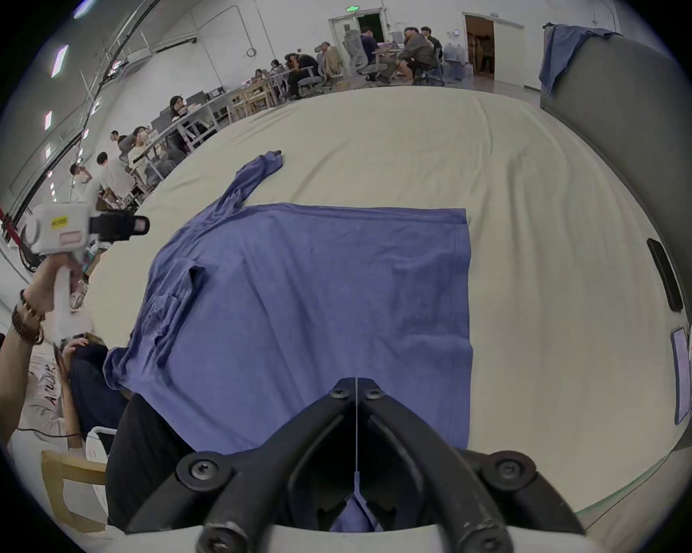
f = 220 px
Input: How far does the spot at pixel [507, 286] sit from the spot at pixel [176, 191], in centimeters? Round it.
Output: approximately 98 cm
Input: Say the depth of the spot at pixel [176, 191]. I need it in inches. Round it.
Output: approximately 25 in
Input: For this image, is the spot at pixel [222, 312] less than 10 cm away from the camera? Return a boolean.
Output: false
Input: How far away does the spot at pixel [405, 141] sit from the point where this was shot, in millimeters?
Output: approximately 413 mm
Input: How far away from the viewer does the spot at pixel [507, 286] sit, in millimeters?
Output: approximately 195 mm
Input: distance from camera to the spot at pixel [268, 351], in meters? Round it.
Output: approximately 0.21 m
